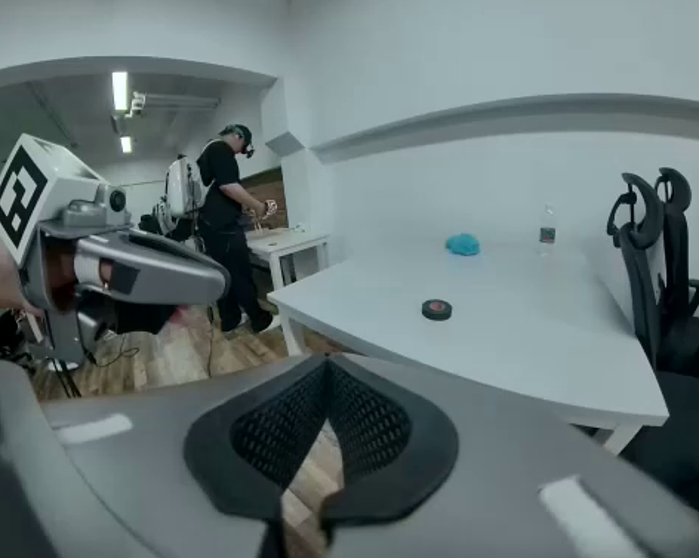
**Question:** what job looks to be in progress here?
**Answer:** Probably tabletop pick-and-place with a handheld gripper

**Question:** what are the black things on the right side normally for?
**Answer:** They're office chairs, used for sitting at a desk or table.

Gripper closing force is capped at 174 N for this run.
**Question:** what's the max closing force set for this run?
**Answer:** 174 N

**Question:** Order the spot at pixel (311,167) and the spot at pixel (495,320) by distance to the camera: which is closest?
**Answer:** spot at pixel (495,320)

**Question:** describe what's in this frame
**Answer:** A gripper view of a white table in a white-walled room, with a few small items on the table, black chairs to the right, and someone wearing a backpack standing at another table behind.

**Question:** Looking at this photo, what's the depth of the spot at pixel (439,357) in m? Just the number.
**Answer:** 0.42

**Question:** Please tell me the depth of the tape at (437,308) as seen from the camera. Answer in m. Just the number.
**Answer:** 0.55

